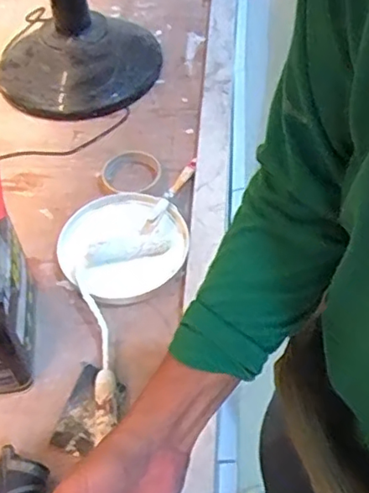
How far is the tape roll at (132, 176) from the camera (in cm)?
86.9
